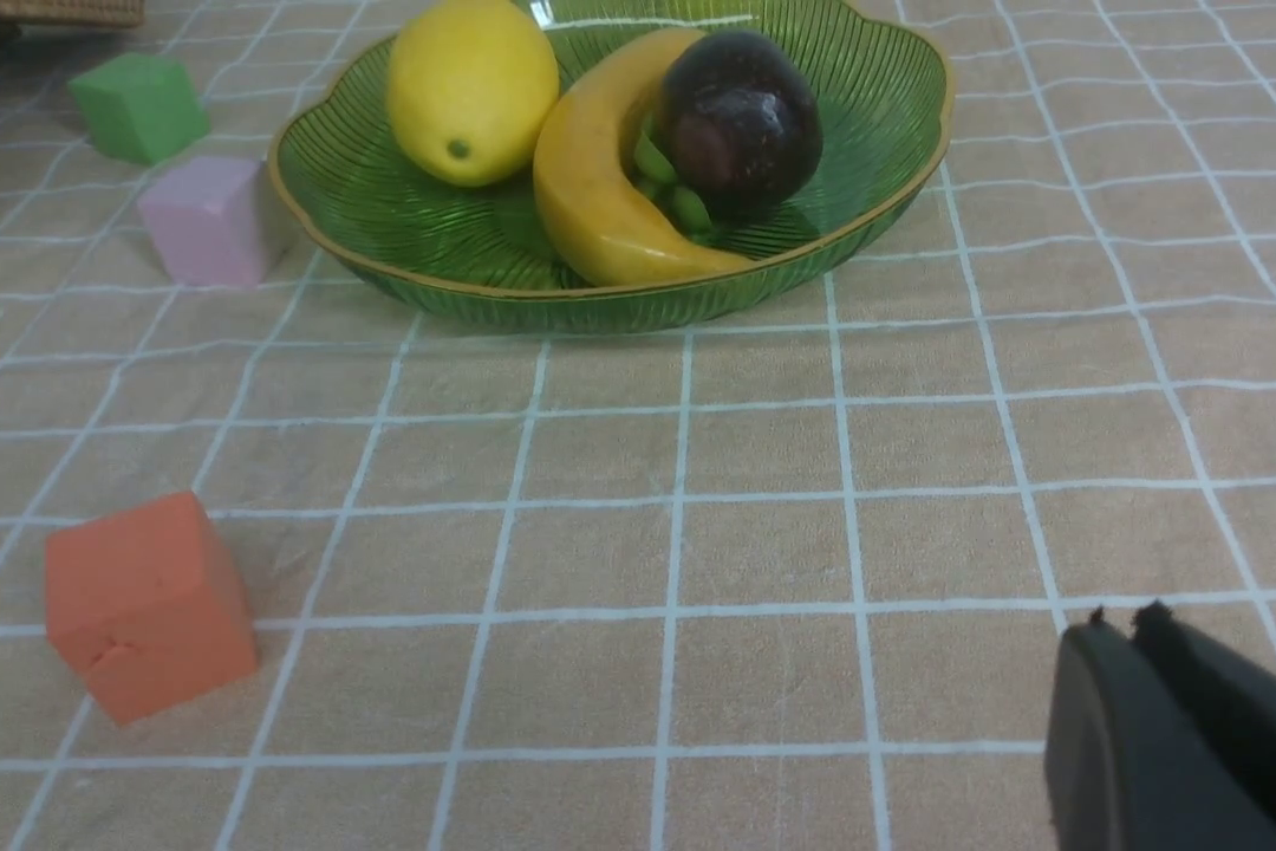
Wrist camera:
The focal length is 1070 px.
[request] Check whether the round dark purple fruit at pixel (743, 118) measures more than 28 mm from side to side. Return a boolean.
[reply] true
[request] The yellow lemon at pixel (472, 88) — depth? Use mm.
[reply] Maybe 384 mm.
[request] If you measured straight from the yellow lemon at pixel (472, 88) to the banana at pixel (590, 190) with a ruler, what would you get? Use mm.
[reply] Around 69 mm.
